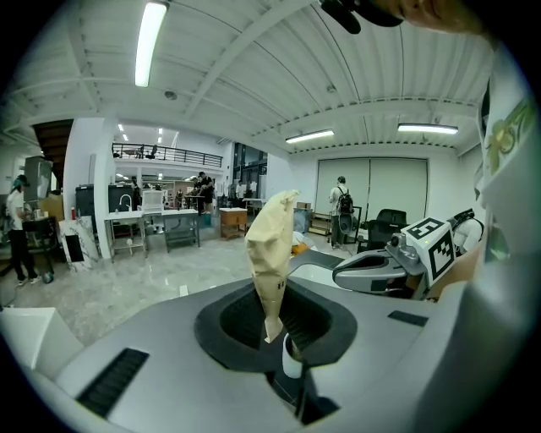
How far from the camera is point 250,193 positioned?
5.462 meters

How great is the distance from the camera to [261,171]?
5454 mm

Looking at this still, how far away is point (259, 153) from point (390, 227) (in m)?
5.534

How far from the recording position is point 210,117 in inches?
93.53

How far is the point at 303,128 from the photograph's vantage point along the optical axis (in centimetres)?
289.2

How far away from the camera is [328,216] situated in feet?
14.255

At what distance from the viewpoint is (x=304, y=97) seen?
1788mm

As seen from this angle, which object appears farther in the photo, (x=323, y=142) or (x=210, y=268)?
(x=323, y=142)

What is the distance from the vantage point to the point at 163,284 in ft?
4.268

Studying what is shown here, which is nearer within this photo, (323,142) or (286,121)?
(286,121)

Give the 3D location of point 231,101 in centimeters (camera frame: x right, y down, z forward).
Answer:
(-78.5, -220.9, 194.0)

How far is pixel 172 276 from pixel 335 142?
516.5 centimetres

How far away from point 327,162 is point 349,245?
3.006 metres

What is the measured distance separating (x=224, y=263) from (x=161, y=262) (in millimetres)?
1148

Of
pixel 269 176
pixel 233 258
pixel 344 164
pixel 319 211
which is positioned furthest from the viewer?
pixel 269 176

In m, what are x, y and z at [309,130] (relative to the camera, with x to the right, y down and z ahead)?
(1.025, -2.294, 3.012)

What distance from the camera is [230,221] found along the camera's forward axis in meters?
3.077

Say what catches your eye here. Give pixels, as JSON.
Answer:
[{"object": "tan paper wrapper", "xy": [271, 245]}]
